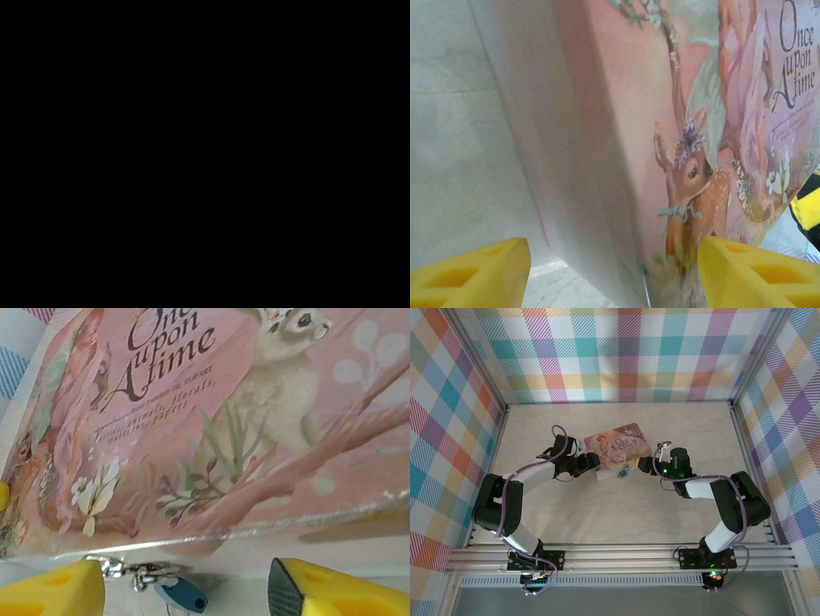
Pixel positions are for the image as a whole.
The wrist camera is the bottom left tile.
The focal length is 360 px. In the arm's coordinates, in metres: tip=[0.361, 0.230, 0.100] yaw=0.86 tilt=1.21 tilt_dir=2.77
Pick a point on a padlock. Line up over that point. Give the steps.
Padlock: at (181, 594)
Going straight down, the gripper lands at: (196, 580)
Error right in the image ≈ -0.061 m
Error up in the image ≈ 0.015 m (measured parallel to the ground, though from here the point appears below the landing spot)
Image right, in the arm's axes = (cos(yaw), sin(yaw)) = (cos(0.86), sin(0.86)) = (0.652, 0.758)
Image up, in the arm's axes = (-sin(yaw), cos(yaw)) = (-0.758, 0.652)
Move = error right × image right + error up × image up = -0.061 × (0.652, 0.758) + 0.015 × (-0.758, 0.652) = (-0.051, -0.036) m
New position = tip + move = (0.361, 0.230) + (-0.051, -0.036) = (0.310, 0.194) m
Distance to move = √((-0.051)² + (-0.036)²) = 0.062 m
Lined up to begin with (within 0.02 m)? 0.062 ≥ 0.02, so no
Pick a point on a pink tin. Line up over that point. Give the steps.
Pink tin: at (277, 403)
Going straight down, the gripper lands at: (196, 580)
Error right in the image ≈ 0.034 m
Error up in the image ≈ 0.041 m
Image right, in the arm's axes = (cos(yaw), sin(yaw)) = (cos(0.86), sin(0.86)) = (0.652, 0.758)
Image up, in the arm's axes = (-sin(yaw), cos(yaw)) = (-0.758, 0.652)
Move = error right × image right + error up × image up = 0.034 × (0.652, 0.758) + 0.041 × (-0.758, 0.652) = (-0.009, 0.053) m
New position = tip + move = (0.361, 0.230) + (-0.009, 0.053) = (0.352, 0.283) m
Distance to move = √((-0.009)² + 0.053²) = 0.054 m
Lined up to begin with (within 0.02 m)? 0.054 ≥ 0.02, so no
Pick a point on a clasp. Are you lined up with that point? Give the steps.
Clasp: at (128, 569)
Going straight down, the gripper lands at: (196, 580)
Error right in the image ≈ -0.057 m
Error up in the image ≈ 0.020 m
Image right, in the arm's axes = (cos(yaw), sin(yaw)) = (cos(0.86), sin(0.86)) = (0.652, 0.758)
Image up, in the arm's axes = (-sin(yaw), cos(yaw)) = (-0.758, 0.652)
Move = error right × image right + error up × image up = -0.057 × (0.652, 0.758) + 0.020 × (-0.758, 0.652) = (-0.052, -0.030) m
New position = tip + move = (0.361, 0.230) + (-0.052, -0.030) = (0.309, 0.200) m
Distance to move = √((-0.052)² + (-0.030)²) = 0.060 m
Lined up (within 0.02 m)? 0.060 ≥ 0.02, so no
